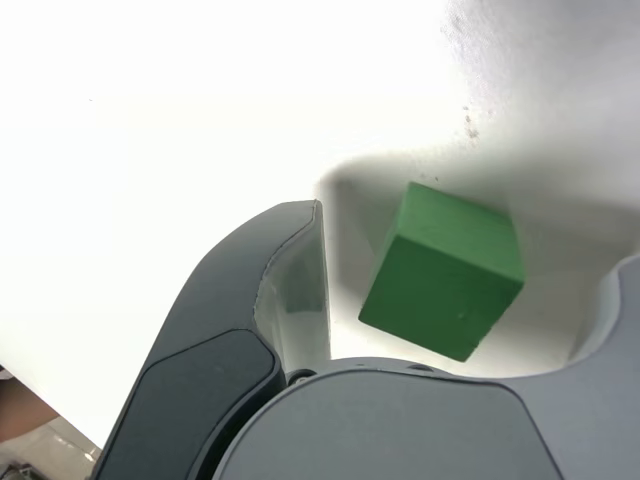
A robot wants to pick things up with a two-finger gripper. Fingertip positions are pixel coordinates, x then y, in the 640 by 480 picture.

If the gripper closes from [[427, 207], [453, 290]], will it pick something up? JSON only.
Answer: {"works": false, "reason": "too_narrow"}

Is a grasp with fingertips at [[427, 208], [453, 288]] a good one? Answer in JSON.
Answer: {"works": false, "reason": "too_narrow"}

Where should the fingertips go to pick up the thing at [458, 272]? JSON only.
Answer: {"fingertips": [[340, 193], [547, 287]]}

